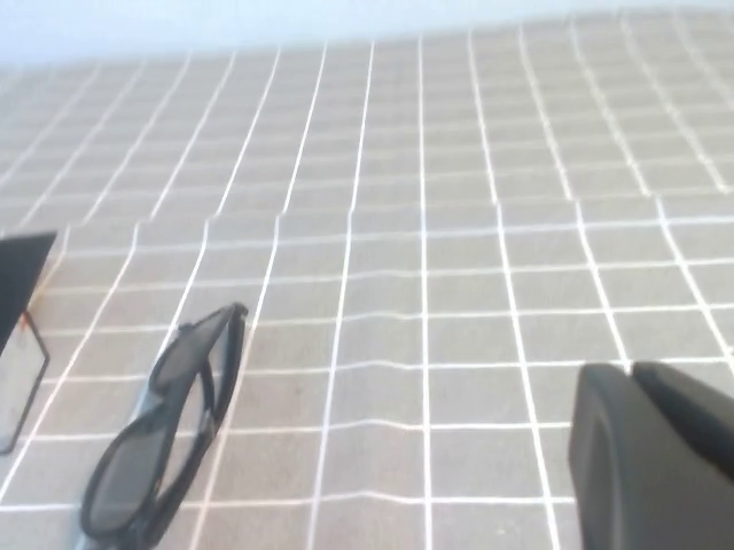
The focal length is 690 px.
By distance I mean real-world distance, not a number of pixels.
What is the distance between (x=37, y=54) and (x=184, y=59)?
183 millimetres

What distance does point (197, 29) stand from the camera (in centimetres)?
79.9

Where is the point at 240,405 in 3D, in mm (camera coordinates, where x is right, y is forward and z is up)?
(-58, 345, -61)

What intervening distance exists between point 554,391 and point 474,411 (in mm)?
41

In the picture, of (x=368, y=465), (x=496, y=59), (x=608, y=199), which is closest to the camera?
(x=368, y=465)

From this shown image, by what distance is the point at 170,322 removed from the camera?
40.3cm

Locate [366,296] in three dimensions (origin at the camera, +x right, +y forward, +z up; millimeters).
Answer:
(5, 407, -8)

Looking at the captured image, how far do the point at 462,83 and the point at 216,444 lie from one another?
45.7cm

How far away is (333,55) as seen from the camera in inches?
29.59

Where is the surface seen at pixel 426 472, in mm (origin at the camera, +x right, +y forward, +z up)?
(30, 304, -84)

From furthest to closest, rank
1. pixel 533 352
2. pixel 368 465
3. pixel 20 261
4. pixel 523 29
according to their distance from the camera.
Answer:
1. pixel 523 29
2. pixel 20 261
3. pixel 533 352
4. pixel 368 465

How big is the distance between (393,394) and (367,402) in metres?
0.014

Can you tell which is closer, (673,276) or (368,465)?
(368,465)

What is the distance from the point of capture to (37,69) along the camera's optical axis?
31.26 inches

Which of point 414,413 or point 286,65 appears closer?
point 414,413

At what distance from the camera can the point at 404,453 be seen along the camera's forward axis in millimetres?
313

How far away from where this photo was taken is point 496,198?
485mm

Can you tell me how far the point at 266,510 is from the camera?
0.295m

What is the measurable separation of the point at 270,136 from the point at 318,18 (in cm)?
26.1

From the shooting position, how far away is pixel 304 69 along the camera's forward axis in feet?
2.382

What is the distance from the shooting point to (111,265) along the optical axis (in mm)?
457

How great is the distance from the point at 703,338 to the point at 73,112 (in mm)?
588

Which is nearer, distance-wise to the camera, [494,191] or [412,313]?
[412,313]
